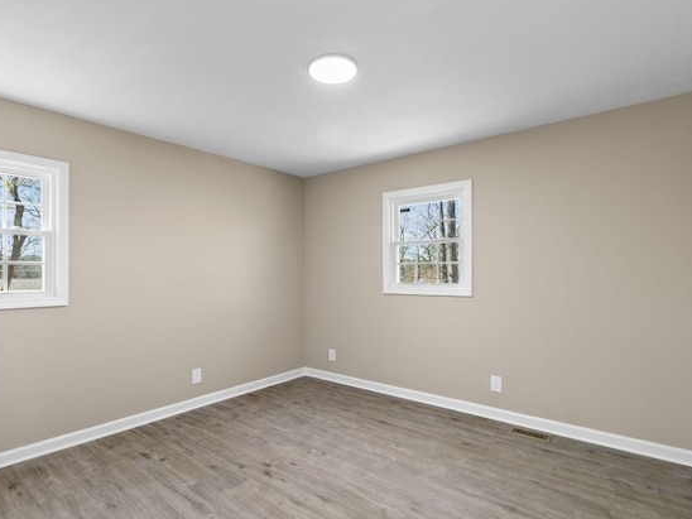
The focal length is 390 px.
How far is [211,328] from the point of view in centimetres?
390

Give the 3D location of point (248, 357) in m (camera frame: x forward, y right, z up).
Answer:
(4.26, -1.09, -1.09)

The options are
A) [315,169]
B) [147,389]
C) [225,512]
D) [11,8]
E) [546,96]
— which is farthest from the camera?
[315,169]

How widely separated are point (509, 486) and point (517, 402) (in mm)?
1096

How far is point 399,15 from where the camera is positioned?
1.90 metres

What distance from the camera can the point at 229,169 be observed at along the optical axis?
4.13m

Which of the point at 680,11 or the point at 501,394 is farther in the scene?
the point at 501,394

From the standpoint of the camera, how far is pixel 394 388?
4.17 metres

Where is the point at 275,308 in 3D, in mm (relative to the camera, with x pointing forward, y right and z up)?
(4626, -845, -588)

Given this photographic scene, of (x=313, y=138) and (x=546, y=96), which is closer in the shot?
(x=546, y=96)

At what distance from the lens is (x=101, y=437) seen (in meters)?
3.00

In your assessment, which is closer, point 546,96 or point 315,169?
point 546,96

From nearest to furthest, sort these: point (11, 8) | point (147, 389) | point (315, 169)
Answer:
point (11, 8) → point (147, 389) → point (315, 169)

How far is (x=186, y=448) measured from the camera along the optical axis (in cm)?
286

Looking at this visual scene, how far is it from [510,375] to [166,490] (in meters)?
2.80

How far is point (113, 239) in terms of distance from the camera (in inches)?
124

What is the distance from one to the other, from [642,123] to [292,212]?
11.3ft

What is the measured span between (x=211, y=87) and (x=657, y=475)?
3849 mm

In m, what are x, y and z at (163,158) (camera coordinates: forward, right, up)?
(3.53, -1.69, 0.93)

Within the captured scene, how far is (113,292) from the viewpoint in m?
3.16

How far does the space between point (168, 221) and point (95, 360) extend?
52.3 inches

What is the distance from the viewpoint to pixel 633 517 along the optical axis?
2.18 meters

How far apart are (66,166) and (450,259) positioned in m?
3.42
